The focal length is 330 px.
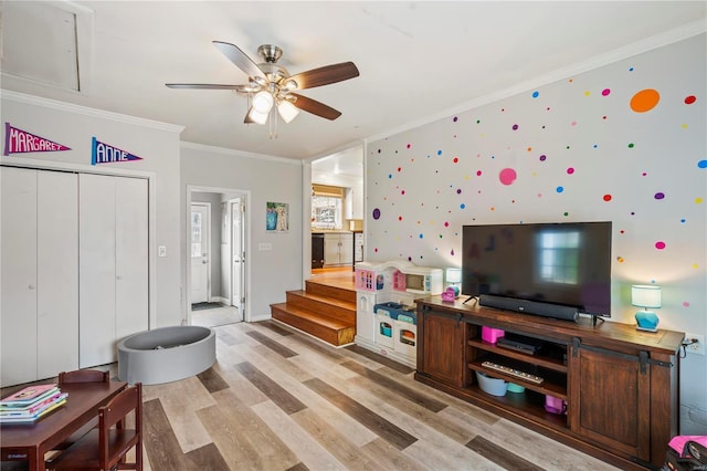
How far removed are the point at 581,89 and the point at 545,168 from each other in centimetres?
66

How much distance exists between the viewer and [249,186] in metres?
5.41

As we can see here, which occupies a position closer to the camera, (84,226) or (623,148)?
(623,148)

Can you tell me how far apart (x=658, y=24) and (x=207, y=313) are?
6658 millimetres

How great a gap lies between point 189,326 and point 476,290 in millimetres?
3236

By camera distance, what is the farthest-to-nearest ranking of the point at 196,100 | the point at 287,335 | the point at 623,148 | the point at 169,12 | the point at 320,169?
the point at 320,169 > the point at 287,335 > the point at 196,100 > the point at 623,148 > the point at 169,12

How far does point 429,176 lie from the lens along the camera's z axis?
12.6 feet

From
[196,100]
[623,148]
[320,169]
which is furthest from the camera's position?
[320,169]

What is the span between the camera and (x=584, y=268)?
2.38 m

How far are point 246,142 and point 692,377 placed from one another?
5.14 m

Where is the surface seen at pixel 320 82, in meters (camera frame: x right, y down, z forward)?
(-0.22, -1.02, 2.20)

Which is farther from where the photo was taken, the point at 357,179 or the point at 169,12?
the point at 357,179

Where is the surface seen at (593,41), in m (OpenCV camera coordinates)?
(1.70, -1.37, 2.34)

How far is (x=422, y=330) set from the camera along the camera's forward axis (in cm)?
322

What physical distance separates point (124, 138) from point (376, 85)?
2919 mm

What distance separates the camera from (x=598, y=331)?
2.20 meters

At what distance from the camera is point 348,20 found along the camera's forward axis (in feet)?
6.91

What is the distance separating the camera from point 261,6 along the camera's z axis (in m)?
1.97

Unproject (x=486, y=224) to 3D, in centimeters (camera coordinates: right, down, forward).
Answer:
(124, -10, 308)

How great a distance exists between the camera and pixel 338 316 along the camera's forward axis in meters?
4.56

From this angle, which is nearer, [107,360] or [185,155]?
[107,360]

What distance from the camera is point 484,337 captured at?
2.88 meters

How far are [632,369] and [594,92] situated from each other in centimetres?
204
